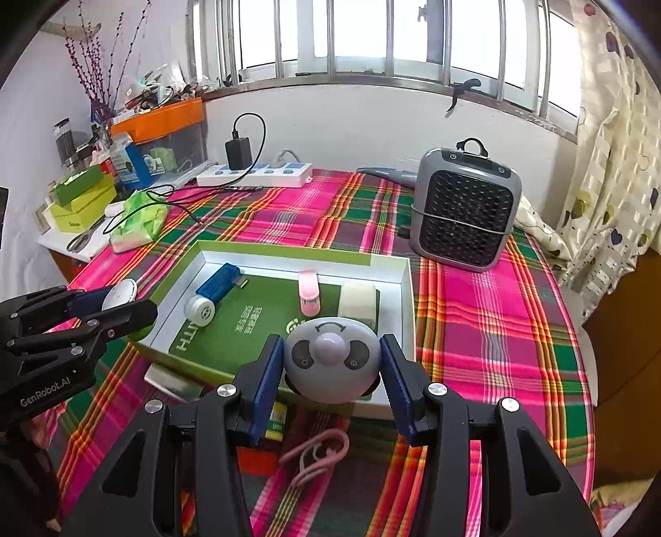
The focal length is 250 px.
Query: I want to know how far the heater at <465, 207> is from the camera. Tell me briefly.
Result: About 22.6 cm.
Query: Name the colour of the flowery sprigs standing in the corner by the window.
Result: The sprigs are dark reddish-purple.
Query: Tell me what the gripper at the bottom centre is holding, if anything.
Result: It is holding a rounded grey and white gadget with a panda-like face between its two fingers.
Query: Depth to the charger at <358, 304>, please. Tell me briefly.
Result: That's 21.8 cm.
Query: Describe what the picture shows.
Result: A robot gripper holds a grey and white panda-faced gadget over a green and white box of small items on a table with a bright plaid cloth, with a grey heater, a power strip and assorted clutter near a curved window, and another robot arm at the left.
